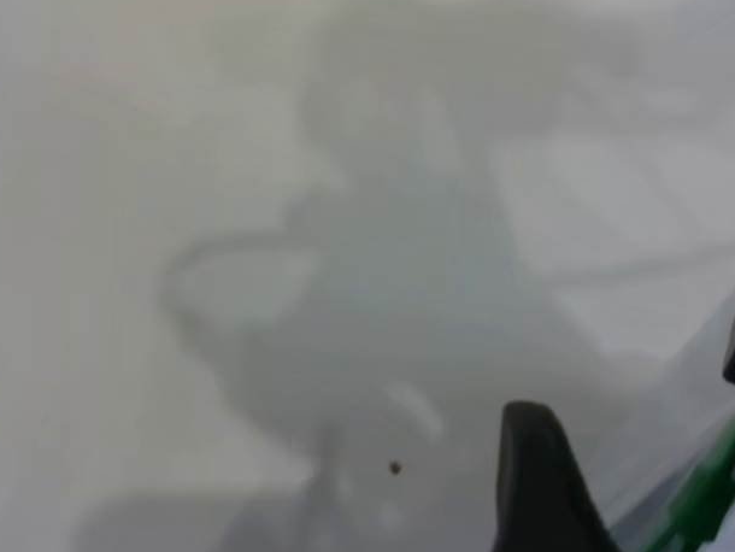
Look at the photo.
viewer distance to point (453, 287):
257 millimeters
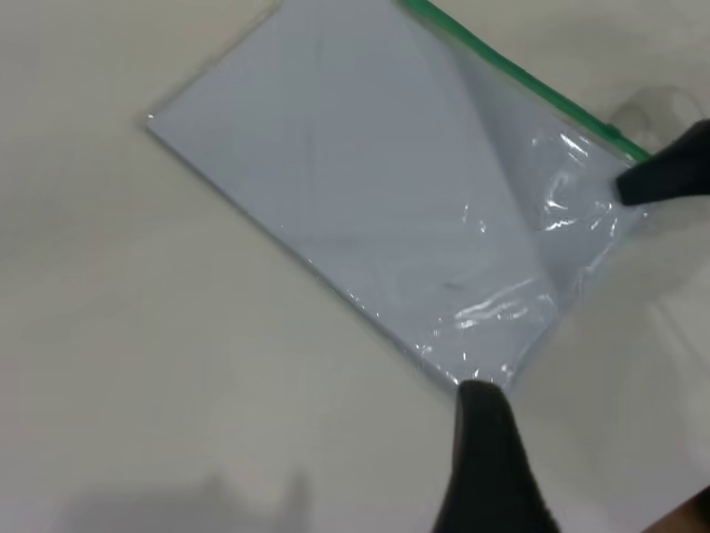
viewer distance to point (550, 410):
470 millimeters
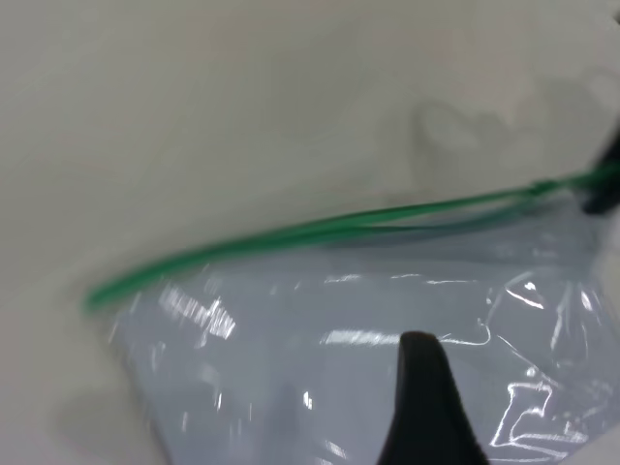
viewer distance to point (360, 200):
414 millimeters
